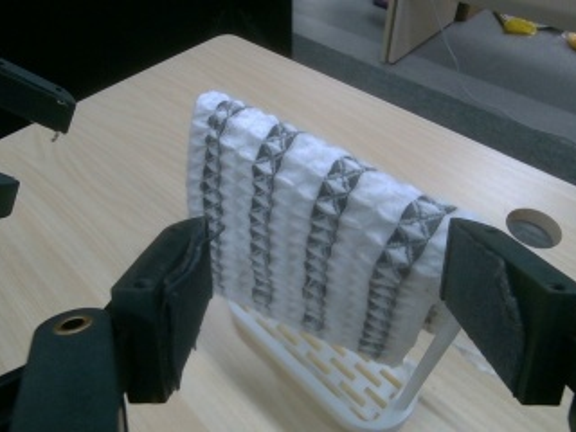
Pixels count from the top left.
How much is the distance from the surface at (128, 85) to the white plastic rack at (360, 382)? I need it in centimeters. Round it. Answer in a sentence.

Measured point to point, the surface at (128, 85) and the white plastic rack at (360, 382) are 51 cm apart.

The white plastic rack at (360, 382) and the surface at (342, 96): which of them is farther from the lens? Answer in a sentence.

Depth comparison of the white plastic rack at (360, 382) and the surface at (342, 96): the farther is the surface at (342, 96).

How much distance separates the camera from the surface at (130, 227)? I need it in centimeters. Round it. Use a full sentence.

The distance from the camera to the surface at (130, 227) comes out to 39 cm.

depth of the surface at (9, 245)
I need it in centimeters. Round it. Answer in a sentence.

From the lens, the surface at (9, 245) is about 38 cm away.

